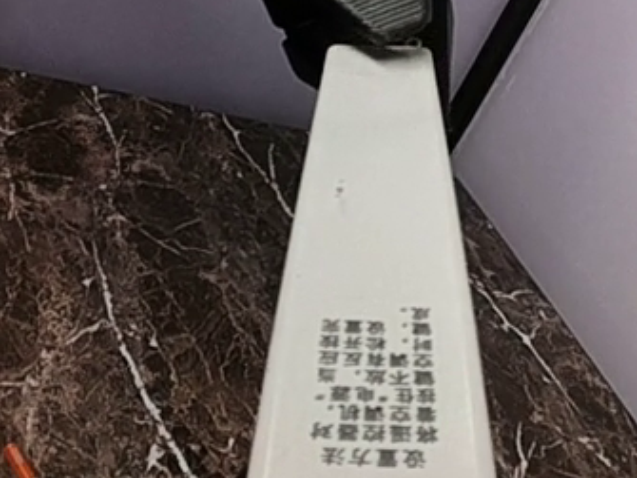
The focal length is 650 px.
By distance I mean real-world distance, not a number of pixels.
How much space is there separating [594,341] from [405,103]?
2.218 ft

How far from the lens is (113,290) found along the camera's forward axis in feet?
1.593

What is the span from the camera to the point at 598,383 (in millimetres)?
653

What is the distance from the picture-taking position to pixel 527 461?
52.3 cm

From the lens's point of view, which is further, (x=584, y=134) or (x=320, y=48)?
(x=584, y=134)

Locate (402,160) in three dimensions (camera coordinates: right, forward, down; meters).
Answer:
(0.016, 0.120, -0.014)

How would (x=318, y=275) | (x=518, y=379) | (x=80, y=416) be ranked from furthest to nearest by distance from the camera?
(x=518, y=379) > (x=80, y=416) > (x=318, y=275)

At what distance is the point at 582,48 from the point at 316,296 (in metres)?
0.806

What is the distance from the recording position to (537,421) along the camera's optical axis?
1.862 feet

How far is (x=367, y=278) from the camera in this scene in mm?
96

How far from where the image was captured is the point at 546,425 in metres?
0.568

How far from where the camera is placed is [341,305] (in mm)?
92

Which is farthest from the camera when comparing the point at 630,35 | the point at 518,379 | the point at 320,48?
the point at 630,35

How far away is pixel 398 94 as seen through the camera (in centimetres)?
14.2

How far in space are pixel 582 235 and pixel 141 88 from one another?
0.570m

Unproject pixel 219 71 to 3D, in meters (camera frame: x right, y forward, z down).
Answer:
(-0.125, 0.787, -0.206)

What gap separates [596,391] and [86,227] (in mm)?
531

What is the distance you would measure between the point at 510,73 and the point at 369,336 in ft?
2.904

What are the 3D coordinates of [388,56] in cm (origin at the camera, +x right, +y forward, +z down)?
(1.7, 15.8, -4.6)

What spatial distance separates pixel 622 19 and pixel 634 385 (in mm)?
445

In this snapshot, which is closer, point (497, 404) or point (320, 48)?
point (320, 48)

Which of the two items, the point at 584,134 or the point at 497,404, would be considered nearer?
the point at 497,404

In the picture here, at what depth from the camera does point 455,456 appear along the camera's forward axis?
0.071 metres
